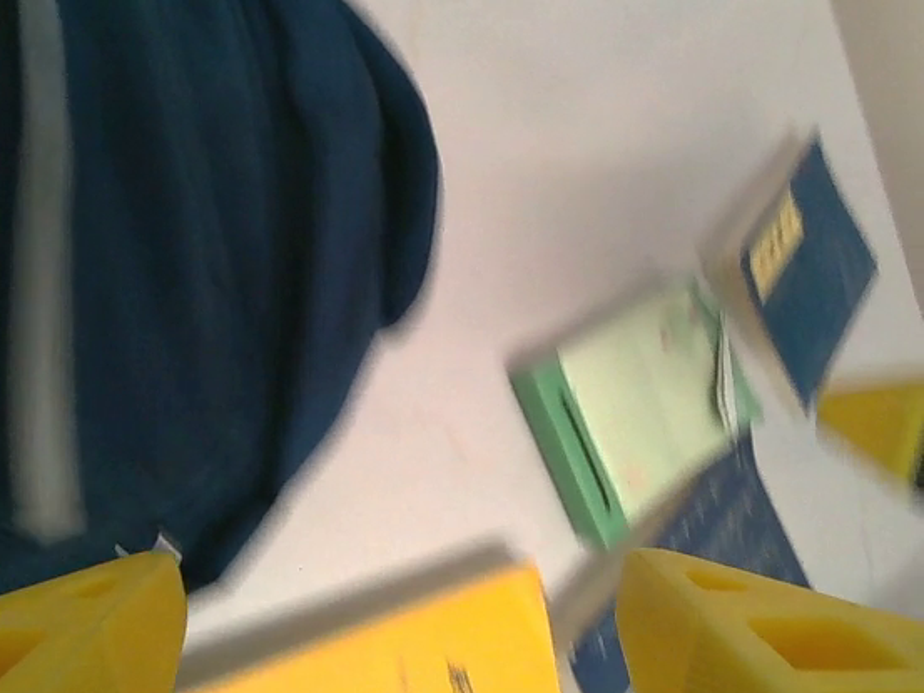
### If the pale green notebook @ 634,416 and the orange paper notebook @ 390,675 are sorted by x with reverse=True, which ends up last, the orange paper notebook @ 390,675 or the pale green notebook @ 634,416? Answer in JSON.
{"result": "the orange paper notebook"}

### Which should a helper touch first if told to work through the objects from left to right in this photo, the orange paper notebook @ 390,675 or the pale green notebook @ 634,416? Answer in JSON.
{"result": "the orange paper notebook"}

